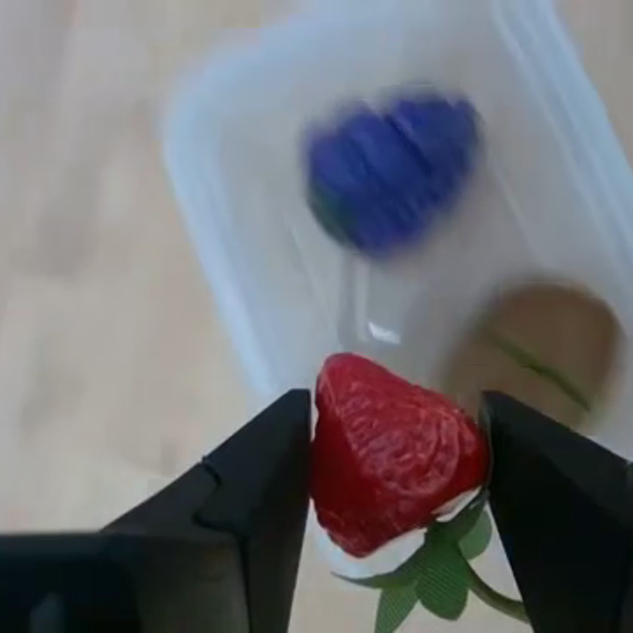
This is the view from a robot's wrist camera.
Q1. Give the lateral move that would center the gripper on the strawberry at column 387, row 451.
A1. 0.4 centimetres to the left

